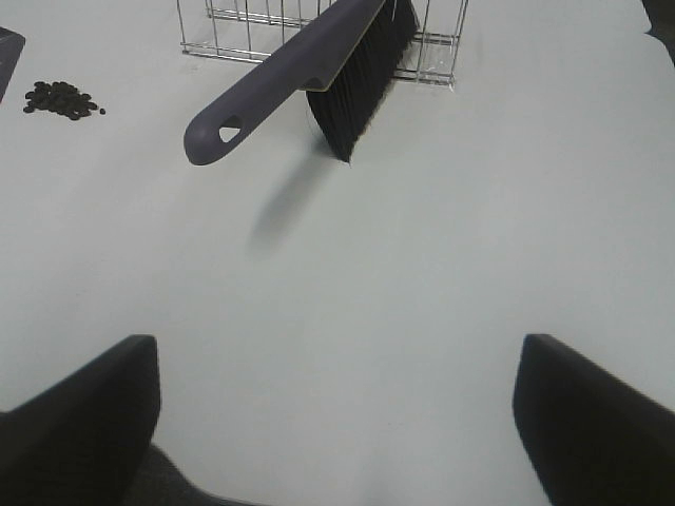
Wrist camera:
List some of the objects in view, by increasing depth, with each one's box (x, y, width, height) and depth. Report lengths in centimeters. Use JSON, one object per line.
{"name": "dark gray dustpan", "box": [184, 0, 200, 166], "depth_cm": 41.3}
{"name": "dark gray brush", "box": [307, 0, 111, 162], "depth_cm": 48.0}
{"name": "dark gray brush", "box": [185, 0, 232, 166], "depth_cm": 48.2}
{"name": "black bean pile", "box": [23, 81, 82, 39], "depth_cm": 52.7}
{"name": "dark gray dustpan", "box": [0, 27, 25, 75], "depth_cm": 57.9}
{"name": "white wire basket", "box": [176, 0, 292, 89], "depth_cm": 62.2}

